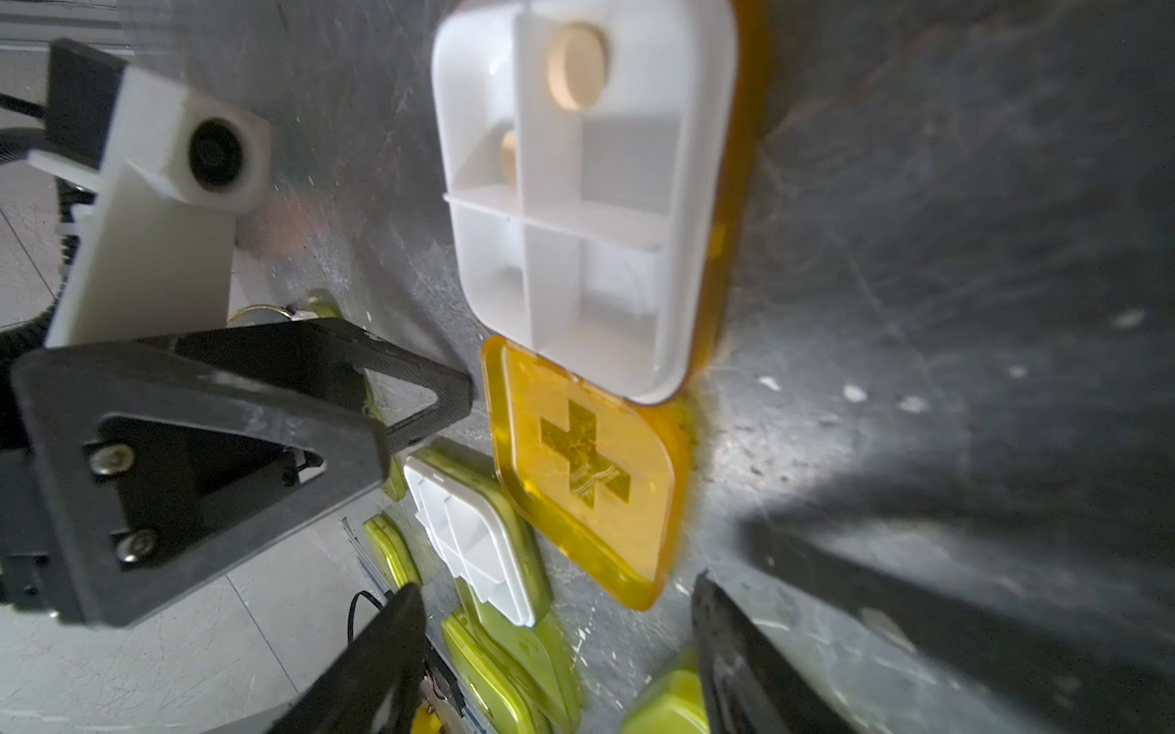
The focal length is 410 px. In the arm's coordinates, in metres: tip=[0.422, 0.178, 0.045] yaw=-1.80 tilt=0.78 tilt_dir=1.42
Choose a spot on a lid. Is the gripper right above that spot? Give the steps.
Lid: pixel (589, 454)
Where the gripper would land: (648, 520)
Offset right in the picture ≈ -0.022 m
Offset up in the picture ≈ 0.008 m
Picture right, in the arm's axes = (cos(yaw), sin(yaw)) = (cos(-1.80), sin(-1.80)) = (-0.227, -0.974)
Picture up, in the arm's axes = (-sin(yaw), cos(yaw)) = (0.974, -0.227)
Move = offset right × picture right + offset up × picture up = -0.022 × (-0.227, -0.974) + 0.008 × (0.974, -0.227) = (0.013, 0.020) m
Goal = tip + move = (0.422, 0.178) + (0.013, 0.020) = (0.435, 0.198) m
Distance to move = √(0.013² + 0.020²) = 0.024 m
Lined up (within 0.02 m)? 0.024 ≥ 0.02, so no
